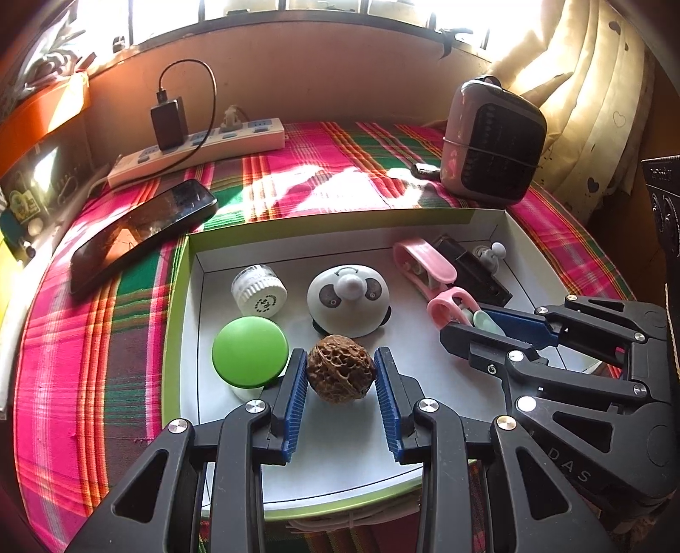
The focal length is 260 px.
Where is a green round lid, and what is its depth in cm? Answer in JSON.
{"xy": [250, 351], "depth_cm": 10.0}
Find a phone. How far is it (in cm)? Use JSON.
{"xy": [140, 230], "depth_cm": 17.4}
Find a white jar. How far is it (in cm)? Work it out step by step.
Pixel: (259, 290)
Endpoints: (237, 305), (279, 279)
Size in the image = √((279 - 237)² + (305 - 279)²) = 49 px
Physical size ≈ 2.6 cm
Distance from the camera = focal length × physical size / size in the image = 260 × 2.6 / 49 = 13.8 cm
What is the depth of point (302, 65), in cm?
32.2
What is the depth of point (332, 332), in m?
0.14
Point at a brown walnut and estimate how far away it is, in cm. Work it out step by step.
Pixel: (341, 372)
Endpoints: (307, 369), (375, 369)
Size in the image = 375 - 307 = 68 px
Physical size ≈ 2.9 cm
Distance from the camera = focal length × physical size / size in the image = 260 × 2.9 / 68 = 11.1 cm
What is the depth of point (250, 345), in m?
0.10
